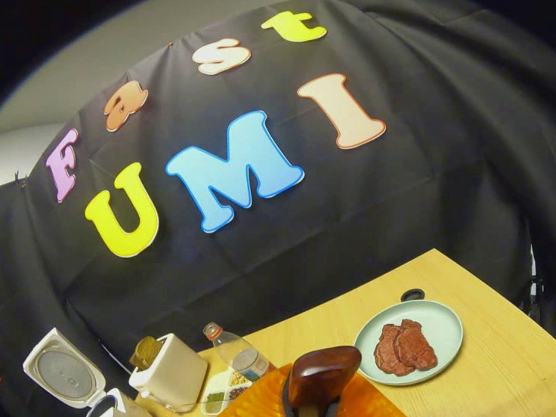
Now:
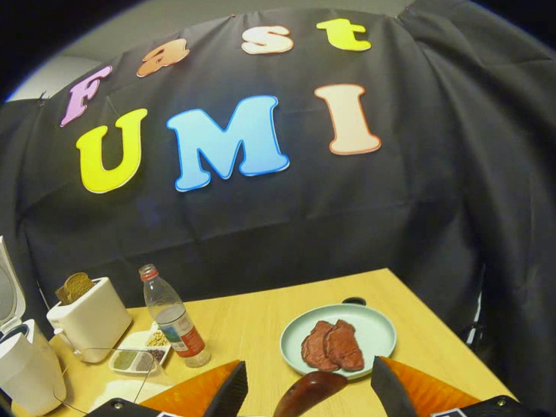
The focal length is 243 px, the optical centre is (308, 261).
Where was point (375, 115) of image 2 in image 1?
[367, 98]
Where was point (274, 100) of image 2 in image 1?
[261, 114]
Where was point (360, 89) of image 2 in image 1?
[340, 76]
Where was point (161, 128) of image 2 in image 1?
[162, 176]
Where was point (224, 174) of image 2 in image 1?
[245, 203]
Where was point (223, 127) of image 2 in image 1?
[223, 157]
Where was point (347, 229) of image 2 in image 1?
[384, 221]
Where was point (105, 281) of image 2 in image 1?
[171, 337]
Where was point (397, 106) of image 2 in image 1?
[382, 82]
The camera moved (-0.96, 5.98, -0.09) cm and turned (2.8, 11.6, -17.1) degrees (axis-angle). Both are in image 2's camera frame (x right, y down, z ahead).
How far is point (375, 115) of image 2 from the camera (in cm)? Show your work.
In image 1: (367, 98)
Lens distortion: too large to triangulate
Estimated depth ≈ 60.6 cm
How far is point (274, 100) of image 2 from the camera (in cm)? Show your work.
In image 1: (261, 114)
Lens distortion: too large to triangulate
Estimated depth ≈ 57.4 cm
